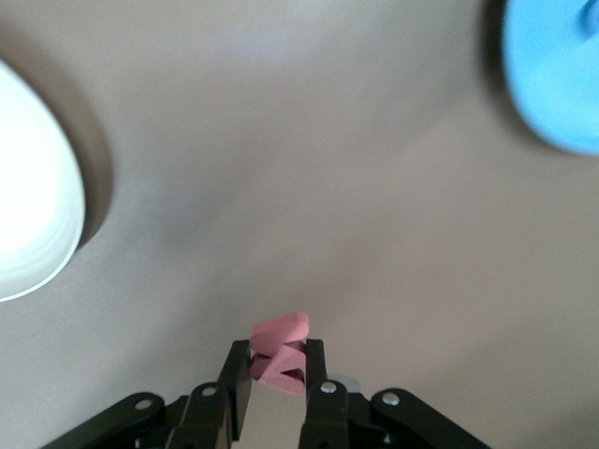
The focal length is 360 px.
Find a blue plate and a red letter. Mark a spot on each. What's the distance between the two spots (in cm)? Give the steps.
Blue plate: pixel (554, 75), depth ≈ 25.2 cm
Red letter: pixel (278, 362), depth ≈ 14.9 cm
Offset across the image ≈ 24.8 cm
Depth offset = 25.2 - 14.9 = 10.3 cm
Straight-line distance = sqrt(offset across the image^2 + depth offset^2) = sqrt(24.8^2 + 10.3^2) = 26.9 cm
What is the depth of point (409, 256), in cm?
31.6
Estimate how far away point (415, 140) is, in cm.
27.1
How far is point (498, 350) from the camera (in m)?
0.38
